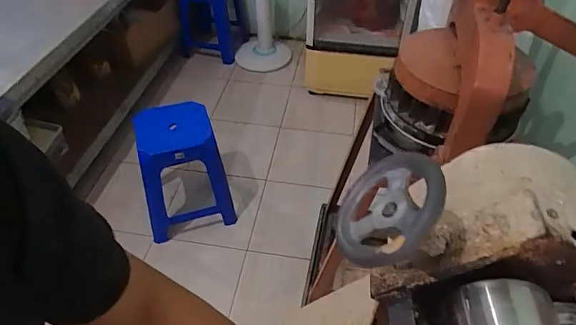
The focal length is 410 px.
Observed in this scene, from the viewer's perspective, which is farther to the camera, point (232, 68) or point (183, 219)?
point (232, 68)

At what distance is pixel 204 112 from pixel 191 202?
0.577m

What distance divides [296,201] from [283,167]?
262 mm

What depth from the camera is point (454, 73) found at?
3.008 feet

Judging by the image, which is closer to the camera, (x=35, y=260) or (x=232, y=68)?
(x=35, y=260)

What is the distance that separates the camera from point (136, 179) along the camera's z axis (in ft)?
7.164

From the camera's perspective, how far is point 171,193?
6.838 feet

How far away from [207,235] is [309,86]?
123.9 centimetres

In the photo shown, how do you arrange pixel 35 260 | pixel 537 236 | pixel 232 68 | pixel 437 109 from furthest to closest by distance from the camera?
pixel 232 68 → pixel 437 109 → pixel 537 236 → pixel 35 260

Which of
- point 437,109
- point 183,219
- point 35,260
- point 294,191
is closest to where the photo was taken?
point 35,260

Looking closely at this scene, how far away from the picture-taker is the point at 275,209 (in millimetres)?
1940

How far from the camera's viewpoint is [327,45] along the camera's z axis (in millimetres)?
2438

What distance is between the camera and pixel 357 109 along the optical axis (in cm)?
231.9

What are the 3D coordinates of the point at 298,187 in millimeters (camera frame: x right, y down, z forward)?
(50, 120, 2013)

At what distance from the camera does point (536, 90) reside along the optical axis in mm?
1484

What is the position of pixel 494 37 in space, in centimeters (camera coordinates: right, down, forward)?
(36.6, -22.1, 73.4)

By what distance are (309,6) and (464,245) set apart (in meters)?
2.069

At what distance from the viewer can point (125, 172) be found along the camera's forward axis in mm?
2184

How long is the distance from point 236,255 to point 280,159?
0.642 metres

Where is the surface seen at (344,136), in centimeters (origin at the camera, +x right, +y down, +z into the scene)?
(30.1, -14.0, 222.0)

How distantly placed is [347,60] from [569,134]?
130.1 centimetres

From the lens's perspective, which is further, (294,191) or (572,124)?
(294,191)

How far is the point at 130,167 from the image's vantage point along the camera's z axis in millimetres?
2173
